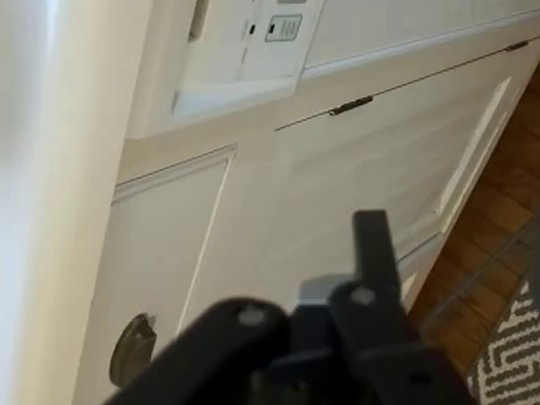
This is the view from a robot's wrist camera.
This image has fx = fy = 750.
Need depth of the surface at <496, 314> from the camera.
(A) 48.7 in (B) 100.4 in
A
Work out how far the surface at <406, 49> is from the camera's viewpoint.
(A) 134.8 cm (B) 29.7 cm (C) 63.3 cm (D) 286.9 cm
C
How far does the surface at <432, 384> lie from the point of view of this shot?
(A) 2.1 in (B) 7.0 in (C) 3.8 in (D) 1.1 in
C
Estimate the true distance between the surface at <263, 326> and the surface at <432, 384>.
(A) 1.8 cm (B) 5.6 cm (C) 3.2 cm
C
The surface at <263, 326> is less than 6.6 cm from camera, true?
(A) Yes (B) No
B
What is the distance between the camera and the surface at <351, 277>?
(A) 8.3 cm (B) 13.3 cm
B
